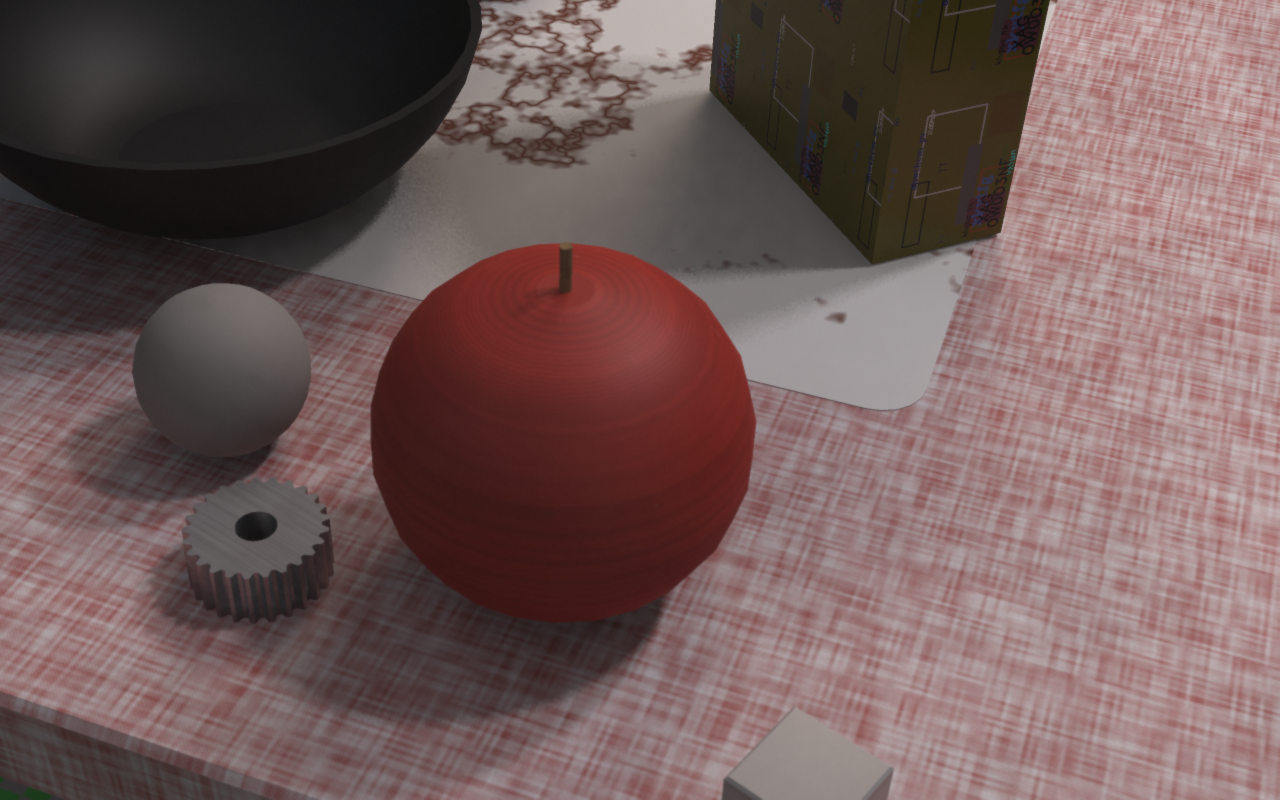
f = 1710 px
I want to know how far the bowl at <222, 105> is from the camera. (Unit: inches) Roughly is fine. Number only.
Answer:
20
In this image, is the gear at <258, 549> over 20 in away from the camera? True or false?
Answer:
False.
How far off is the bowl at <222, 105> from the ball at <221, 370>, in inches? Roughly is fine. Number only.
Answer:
6
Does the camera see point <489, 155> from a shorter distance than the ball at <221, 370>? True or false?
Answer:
False.
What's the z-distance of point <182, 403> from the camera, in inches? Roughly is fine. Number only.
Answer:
15
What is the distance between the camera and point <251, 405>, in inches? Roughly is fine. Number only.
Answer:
15
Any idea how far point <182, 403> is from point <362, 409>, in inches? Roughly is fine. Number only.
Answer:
2
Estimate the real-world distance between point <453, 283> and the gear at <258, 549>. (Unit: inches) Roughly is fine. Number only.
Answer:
3
